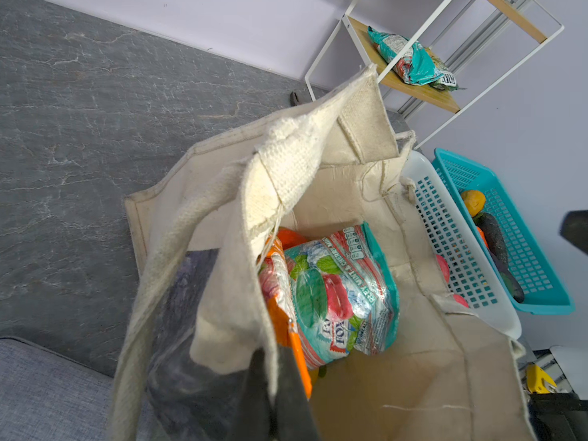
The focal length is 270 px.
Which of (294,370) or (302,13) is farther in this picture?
(302,13)

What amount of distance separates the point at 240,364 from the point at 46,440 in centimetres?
23.4

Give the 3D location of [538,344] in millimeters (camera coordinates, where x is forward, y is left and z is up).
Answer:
(725, -587, -280)

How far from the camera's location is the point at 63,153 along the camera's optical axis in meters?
0.321

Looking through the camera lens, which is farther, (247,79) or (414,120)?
(414,120)

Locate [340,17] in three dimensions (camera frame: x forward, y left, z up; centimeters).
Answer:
(64.0, -10.8, 45.0)

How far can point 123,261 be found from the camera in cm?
30.4

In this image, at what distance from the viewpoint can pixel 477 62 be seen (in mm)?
820

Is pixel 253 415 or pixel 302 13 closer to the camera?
pixel 253 415

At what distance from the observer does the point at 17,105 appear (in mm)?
316

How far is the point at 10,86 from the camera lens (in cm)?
32.1

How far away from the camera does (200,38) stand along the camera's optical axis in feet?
1.853

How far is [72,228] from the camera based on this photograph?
0.951ft

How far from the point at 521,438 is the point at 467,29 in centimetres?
91.8

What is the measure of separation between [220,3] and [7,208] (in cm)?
51.2

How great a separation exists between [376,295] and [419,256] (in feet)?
0.320

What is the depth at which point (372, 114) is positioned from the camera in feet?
0.606
